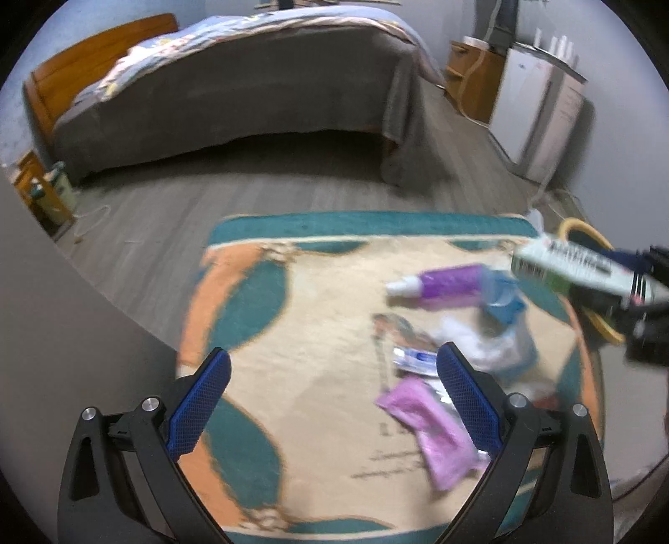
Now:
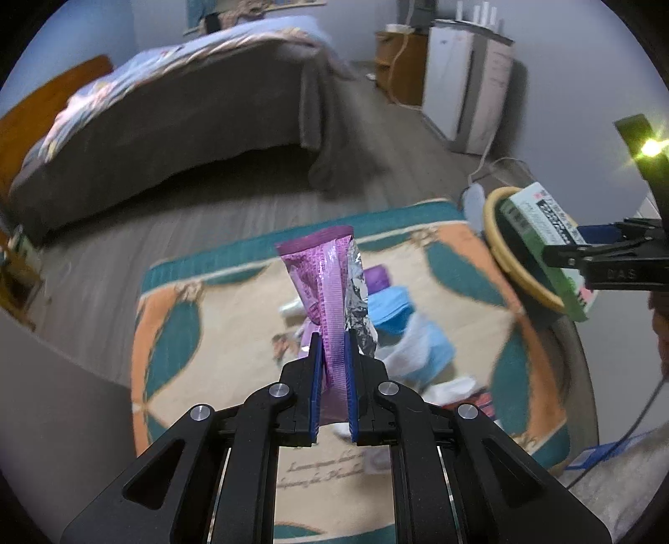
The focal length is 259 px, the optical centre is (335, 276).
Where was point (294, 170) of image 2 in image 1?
[365, 159]
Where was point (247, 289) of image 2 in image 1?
[347, 261]
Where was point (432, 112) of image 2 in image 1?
[499, 132]
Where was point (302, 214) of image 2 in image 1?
[372, 203]
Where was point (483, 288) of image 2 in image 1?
[555, 305]
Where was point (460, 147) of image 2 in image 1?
[522, 171]
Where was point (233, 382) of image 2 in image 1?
[324, 357]
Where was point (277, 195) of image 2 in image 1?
[347, 179]
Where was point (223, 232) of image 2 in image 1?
[288, 205]
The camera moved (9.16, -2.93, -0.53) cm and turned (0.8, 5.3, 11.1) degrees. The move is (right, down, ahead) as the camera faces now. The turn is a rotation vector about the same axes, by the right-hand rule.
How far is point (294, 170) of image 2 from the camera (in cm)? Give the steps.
In image 1: (365, 159)
Lens distortion: too large to triangulate
Estimated depth ≈ 85.6 cm
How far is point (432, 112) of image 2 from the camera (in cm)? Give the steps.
In image 1: (499, 132)
Lens distortion: too large to triangulate
Estimated depth ≈ 100.0 cm
